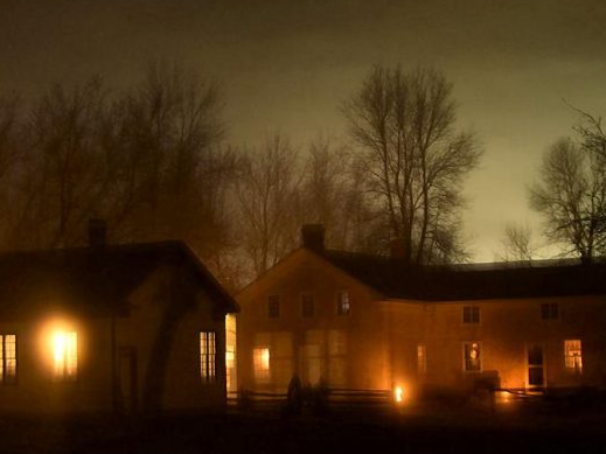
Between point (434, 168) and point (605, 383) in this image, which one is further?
point (434, 168)

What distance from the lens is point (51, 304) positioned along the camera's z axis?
40721 mm

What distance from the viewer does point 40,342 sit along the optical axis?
40.6 meters

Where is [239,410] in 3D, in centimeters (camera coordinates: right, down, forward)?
(-252, 733, 4798)

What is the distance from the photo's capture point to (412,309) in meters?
60.2

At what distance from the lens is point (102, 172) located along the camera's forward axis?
5730cm

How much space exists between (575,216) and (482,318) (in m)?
27.8

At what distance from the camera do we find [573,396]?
47168 mm

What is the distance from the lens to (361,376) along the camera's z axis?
57039 mm

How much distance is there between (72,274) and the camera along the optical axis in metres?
42.3

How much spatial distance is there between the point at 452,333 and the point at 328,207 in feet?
53.1

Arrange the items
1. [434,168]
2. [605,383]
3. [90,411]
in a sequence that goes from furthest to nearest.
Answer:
[434,168] > [605,383] > [90,411]

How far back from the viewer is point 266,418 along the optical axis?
42622mm

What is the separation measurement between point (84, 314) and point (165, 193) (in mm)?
19658

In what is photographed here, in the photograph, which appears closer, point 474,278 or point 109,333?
point 109,333

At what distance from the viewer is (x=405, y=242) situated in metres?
65.5

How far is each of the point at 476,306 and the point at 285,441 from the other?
91.2 feet

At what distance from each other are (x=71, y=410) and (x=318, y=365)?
68.3 feet

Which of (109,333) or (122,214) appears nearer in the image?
(109,333)

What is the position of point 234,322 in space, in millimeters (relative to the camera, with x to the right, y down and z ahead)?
(-3568, 4959, 62106)

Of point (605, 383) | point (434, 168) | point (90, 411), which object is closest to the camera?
point (90, 411)

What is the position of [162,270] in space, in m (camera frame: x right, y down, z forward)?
(-4.94, 1.52, 42.24)

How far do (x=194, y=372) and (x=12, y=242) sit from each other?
663 inches
